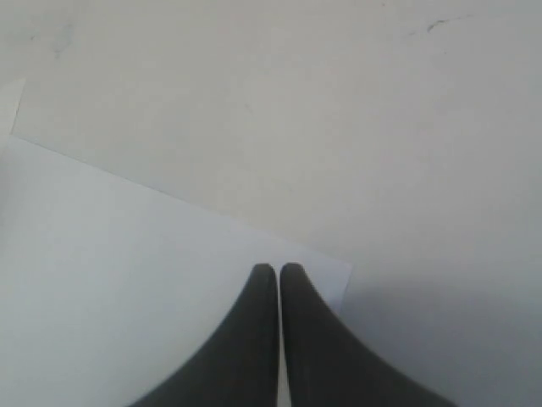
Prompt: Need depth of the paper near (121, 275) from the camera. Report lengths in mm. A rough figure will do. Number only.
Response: 165

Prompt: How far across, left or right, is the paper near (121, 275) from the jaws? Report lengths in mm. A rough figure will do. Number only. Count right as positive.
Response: -60

